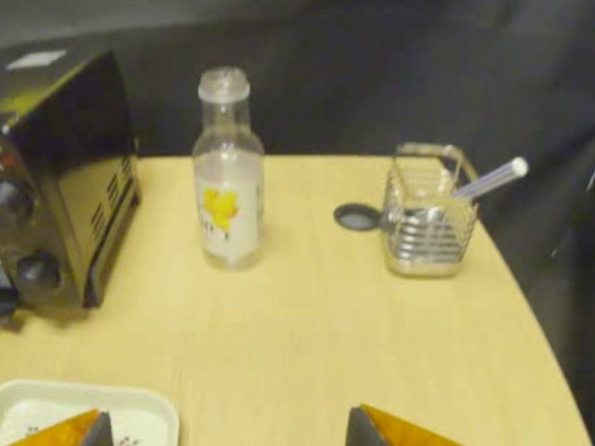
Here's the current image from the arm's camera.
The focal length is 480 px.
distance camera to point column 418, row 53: 0.691 meters
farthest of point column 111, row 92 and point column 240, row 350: point column 111, row 92
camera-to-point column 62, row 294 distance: 0.345 meters
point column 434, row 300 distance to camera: 0.408 meters
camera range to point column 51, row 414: 0.275 meters
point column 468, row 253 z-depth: 0.466 meters
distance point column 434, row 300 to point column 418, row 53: 0.478 meters
